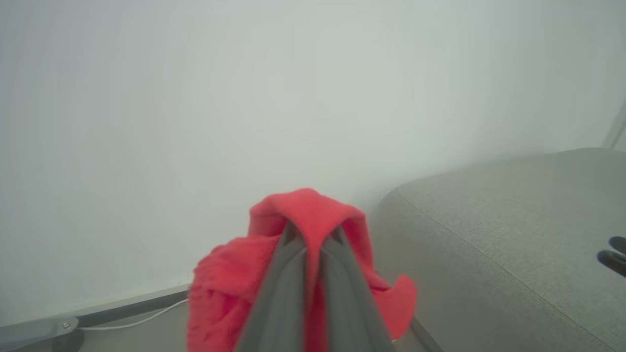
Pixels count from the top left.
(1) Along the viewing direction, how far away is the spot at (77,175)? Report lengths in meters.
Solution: From where the picture was taken, the spot at (77,175) is about 0.476 m away.
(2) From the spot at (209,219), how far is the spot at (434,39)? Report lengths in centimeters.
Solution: distance from the spot at (209,219) to the spot at (434,39) is roughly 72.5 cm
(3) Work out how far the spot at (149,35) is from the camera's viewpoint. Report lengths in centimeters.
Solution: In this image, the depth of the spot at (149,35) is roughly 42.9 cm.
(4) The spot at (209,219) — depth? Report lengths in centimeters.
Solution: The z-distance from the camera to the spot at (209,219) is 62.5 cm.
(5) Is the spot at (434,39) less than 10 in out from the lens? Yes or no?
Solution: No
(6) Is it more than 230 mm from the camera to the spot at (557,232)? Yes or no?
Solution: Yes
